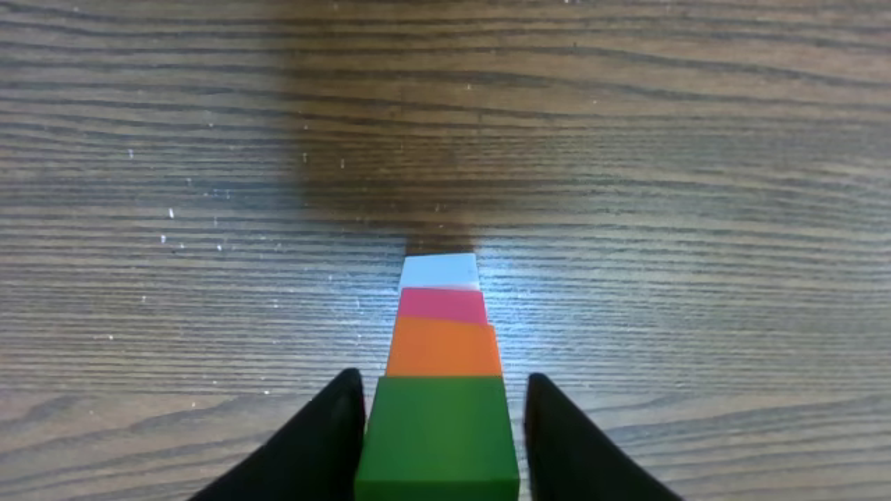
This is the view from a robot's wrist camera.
Q: Straight-line distance, gripper fingertips to the green cube? Use centimeters. Roughly is fine.
A: The gap is 3 cm.
